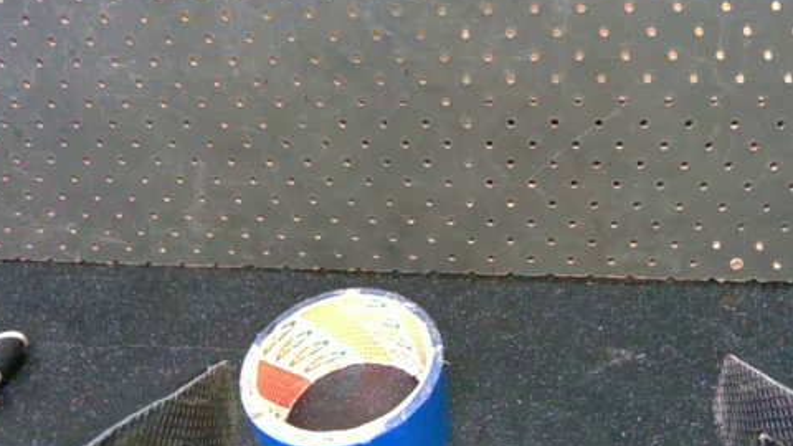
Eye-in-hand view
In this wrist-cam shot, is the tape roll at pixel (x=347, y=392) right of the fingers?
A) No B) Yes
A
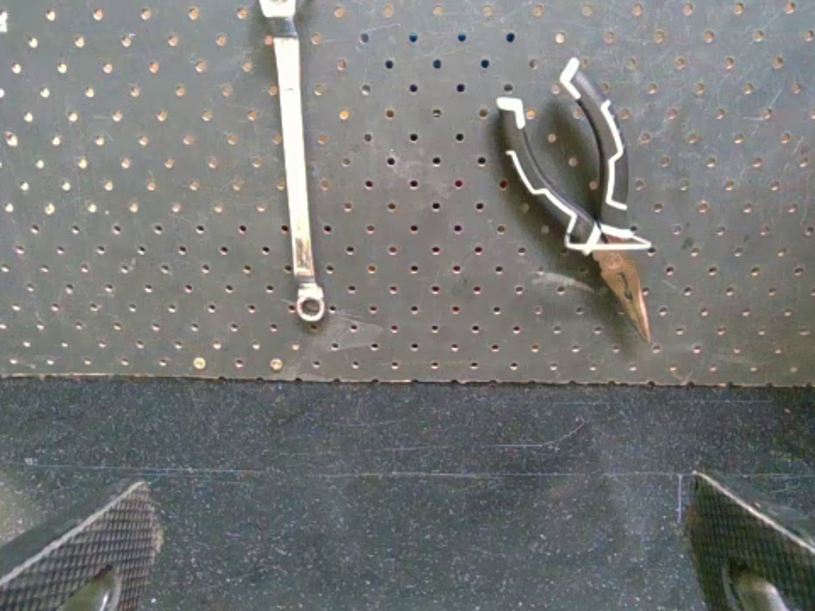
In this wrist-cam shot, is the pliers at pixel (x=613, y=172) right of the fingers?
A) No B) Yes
B
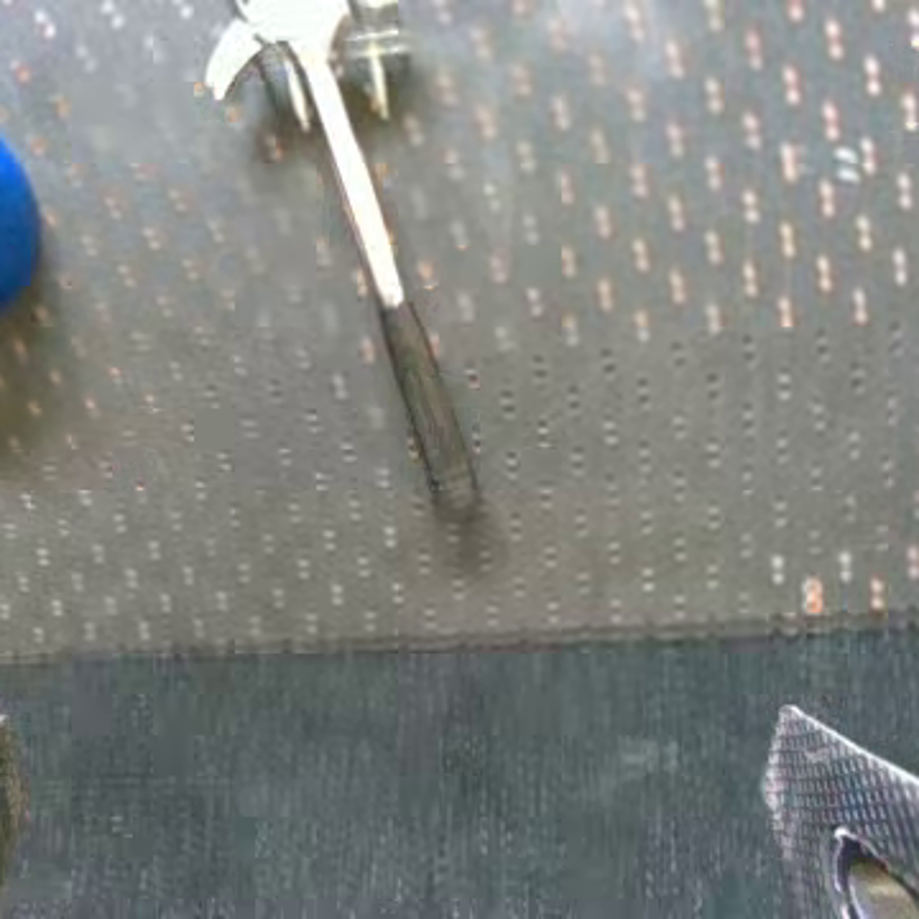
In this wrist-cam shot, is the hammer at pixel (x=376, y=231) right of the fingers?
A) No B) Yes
A
